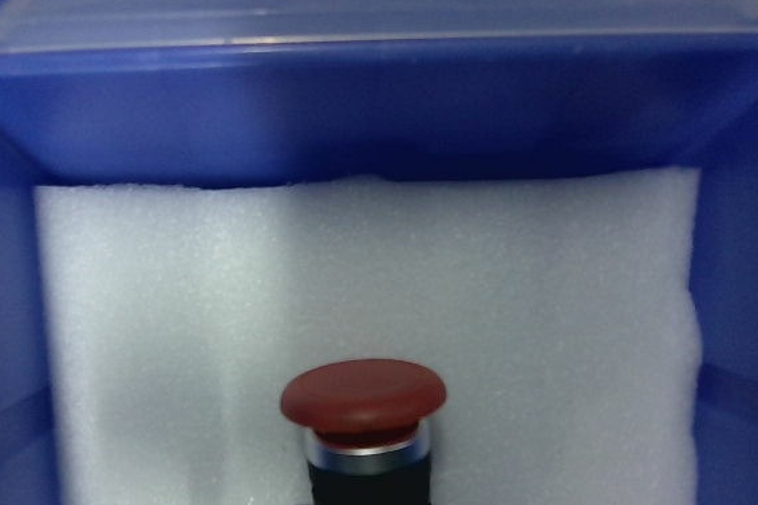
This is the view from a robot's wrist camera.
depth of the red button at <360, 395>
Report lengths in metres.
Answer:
Close to 0.146 m.
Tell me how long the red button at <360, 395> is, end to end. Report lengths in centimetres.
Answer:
About 4.1 cm, I think.
